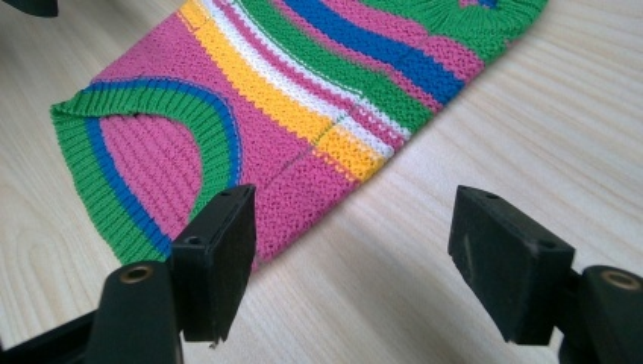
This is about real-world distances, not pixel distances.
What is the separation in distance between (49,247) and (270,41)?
15.7cm

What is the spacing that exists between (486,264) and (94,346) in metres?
0.08

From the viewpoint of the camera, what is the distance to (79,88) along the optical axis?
0.21m

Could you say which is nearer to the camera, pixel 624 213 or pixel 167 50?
pixel 624 213

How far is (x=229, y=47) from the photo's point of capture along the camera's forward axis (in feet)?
0.60

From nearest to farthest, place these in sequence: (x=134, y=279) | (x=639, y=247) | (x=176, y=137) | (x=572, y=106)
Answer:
(x=134, y=279) → (x=639, y=247) → (x=572, y=106) → (x=176, y=137)

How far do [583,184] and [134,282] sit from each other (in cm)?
15.2

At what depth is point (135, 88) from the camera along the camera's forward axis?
18.7cm

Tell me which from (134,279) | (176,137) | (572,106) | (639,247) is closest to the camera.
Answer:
(134,279)

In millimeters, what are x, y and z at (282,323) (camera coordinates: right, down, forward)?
(-15, 56, 130)

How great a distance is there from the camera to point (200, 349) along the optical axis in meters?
0.13

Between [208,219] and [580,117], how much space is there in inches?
5.93

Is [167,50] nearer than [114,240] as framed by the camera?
No

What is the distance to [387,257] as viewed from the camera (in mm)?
131

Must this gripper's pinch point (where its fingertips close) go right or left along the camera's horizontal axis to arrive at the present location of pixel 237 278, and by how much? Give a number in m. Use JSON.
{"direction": "left", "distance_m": 0.029}

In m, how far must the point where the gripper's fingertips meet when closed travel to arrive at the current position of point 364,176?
0.03

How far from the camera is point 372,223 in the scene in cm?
13.7

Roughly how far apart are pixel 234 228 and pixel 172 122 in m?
0.12

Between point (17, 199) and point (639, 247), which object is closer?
point (639, 247)

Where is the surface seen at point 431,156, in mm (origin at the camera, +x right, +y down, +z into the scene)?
(48, -11, 143)

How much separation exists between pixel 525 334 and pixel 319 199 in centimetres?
8.7

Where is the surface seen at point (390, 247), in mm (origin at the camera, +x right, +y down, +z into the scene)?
(28, 27, 132)

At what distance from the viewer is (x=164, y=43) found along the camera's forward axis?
0.641ft

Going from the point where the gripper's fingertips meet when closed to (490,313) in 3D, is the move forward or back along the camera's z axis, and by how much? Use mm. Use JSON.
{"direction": "back", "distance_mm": 34}

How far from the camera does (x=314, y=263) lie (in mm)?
136

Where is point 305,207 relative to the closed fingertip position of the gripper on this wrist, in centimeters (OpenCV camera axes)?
(-1.5, 0.4, 2.7)

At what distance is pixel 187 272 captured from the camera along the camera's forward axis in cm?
6.5
